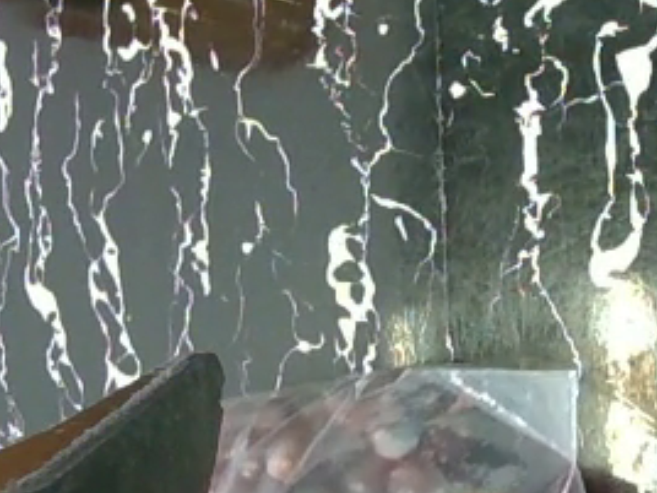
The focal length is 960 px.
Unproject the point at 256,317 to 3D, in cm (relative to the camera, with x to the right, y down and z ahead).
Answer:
(-3.3, 3.4, 47.8)

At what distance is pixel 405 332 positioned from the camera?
42.4cm

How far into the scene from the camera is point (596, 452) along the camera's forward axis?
0.37m

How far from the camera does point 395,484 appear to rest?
35.3 centimetres

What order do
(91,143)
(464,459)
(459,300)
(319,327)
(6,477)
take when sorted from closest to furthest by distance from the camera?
1. (6,477)
2. (464,459)
3. (459,300)
4. (319,327)
5. (91,143)

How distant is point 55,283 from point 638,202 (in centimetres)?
34.6

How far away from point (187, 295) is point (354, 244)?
10.8 centimetres

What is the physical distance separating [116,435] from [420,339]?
31.1cm

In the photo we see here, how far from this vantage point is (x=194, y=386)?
0.14 m

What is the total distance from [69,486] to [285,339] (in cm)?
36.4

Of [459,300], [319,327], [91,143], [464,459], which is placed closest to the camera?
[464,459]

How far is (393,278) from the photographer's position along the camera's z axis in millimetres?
428

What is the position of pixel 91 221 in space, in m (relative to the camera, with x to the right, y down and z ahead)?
(-0.126, -0.013, 0.552)

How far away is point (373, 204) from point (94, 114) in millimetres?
193

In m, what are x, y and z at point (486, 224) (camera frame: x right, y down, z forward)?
(0.066, -0.009, 0.398)

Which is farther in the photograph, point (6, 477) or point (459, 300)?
point (459, 300)

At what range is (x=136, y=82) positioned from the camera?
0.53 meters

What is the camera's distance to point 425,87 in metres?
0.42

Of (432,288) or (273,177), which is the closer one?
(432,288)

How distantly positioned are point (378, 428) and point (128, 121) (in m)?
0.24

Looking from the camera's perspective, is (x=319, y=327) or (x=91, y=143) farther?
(x=91, y=143)

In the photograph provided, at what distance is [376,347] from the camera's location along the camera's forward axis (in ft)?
1.42

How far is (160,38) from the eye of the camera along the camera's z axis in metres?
0.52
